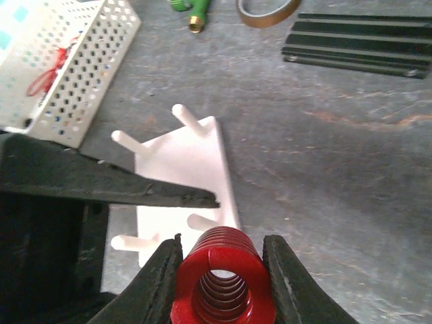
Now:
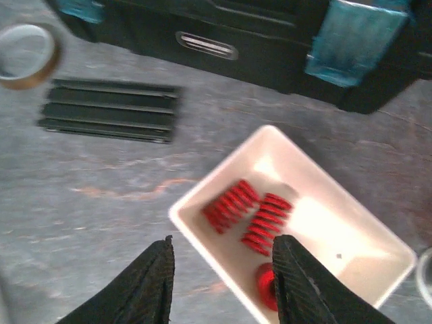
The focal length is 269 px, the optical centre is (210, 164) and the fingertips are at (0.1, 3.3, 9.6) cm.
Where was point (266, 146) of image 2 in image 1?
out of view
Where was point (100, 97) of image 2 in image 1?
[345, 29]
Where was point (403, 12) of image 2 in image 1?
out of view
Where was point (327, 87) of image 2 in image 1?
out of view
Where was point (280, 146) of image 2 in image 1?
out of view
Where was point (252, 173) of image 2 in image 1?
out of view
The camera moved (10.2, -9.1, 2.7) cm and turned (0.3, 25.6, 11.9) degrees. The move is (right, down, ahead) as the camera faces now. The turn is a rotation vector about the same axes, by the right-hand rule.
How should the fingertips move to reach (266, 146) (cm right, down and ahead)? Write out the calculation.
Match in image 1: out of view, so can't triangulate
Depth ~ 24.3 cm
Right of the camera = (x - centre x) * depth / focal length = (266 - 210) * 24.3 / 269 = 5.1 cm
Down from the camera = (y - centre y) * depth / focal length = (146 - 164) * 24.3 / 269 = -1.6 cm
From the fingertips = (right, down, depth) - fingertips = (5.1, -1.6, 24.3) - (0.1, 3.3, 9.6) = (5.0, -4.9, 14.7) cm
Between the fingers? no
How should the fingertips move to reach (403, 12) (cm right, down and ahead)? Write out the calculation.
Match in image 1: out of view, so can't triangulate
Depth ~ 16.4 cm
Right of the camera ~ 12.1 cm
Down from the camera ~ -9.6 cm
From the fingertips = (right, down, depth) - fingertips = (12.1, -9.6, 16.4) - (0.1, 3.3, 9.6) = (12.0, -12.9, 6.8) cm
Between the fingers? no
